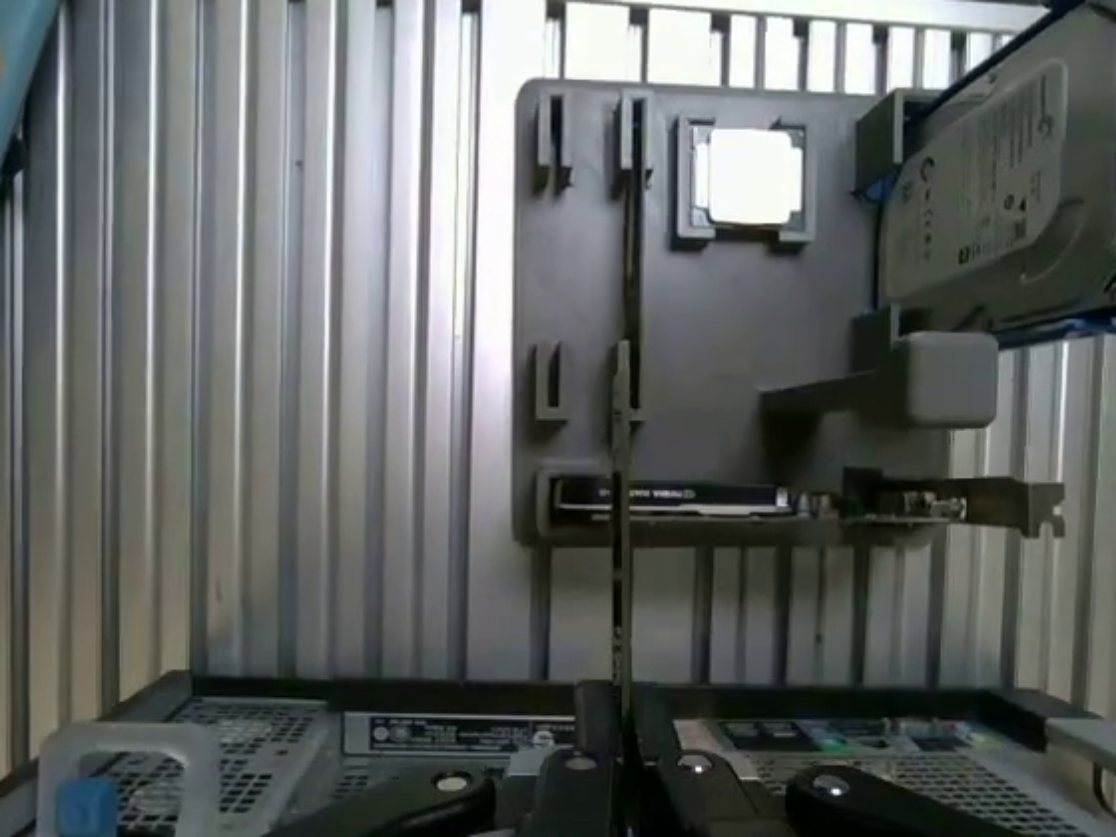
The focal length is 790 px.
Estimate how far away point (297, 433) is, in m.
0.363
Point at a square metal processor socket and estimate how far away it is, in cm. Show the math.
Position in the image: (750, 170)
Edges: (694, 178), (804, 178)
Span in the image = 804 - 694 = 110 px
Real span: about 5.2 cm
Distance = focal length * real span / span in the image = 790 * 5.2 / 110 = 37.3 cm
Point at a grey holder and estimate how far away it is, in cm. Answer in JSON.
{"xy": [192, 746], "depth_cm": 23.3}
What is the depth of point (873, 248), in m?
0.372
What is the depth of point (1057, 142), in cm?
24.9
